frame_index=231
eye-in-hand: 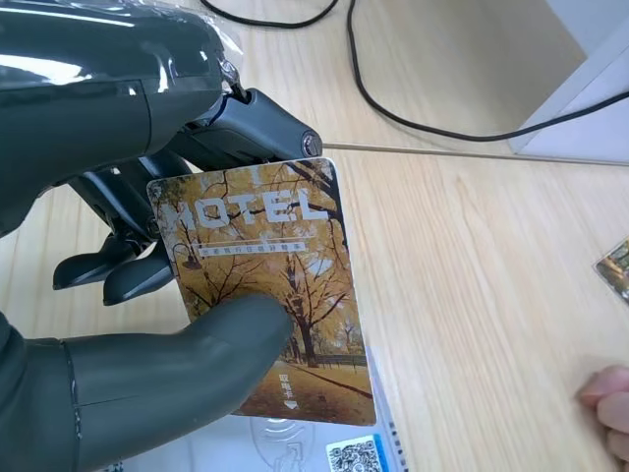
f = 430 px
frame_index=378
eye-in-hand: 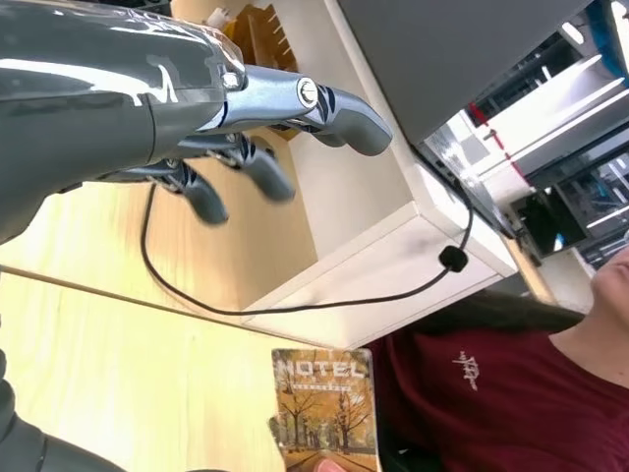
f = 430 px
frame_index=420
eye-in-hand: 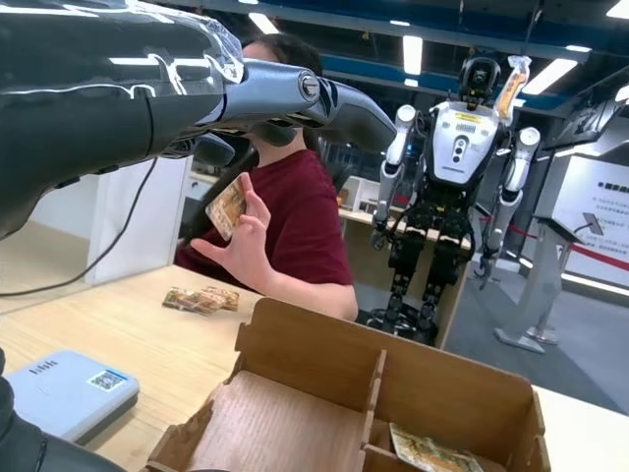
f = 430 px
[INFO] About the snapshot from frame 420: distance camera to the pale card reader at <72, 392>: 30.5 centimeters
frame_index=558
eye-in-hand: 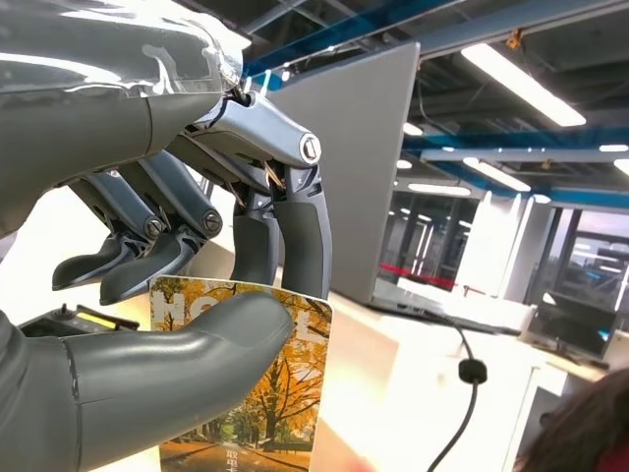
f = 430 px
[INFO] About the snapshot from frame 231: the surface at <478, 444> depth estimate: 22.2 centimeters
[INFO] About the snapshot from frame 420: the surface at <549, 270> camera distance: 322.4 centimeters
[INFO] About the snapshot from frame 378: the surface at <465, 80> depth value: 34.5 centimeters
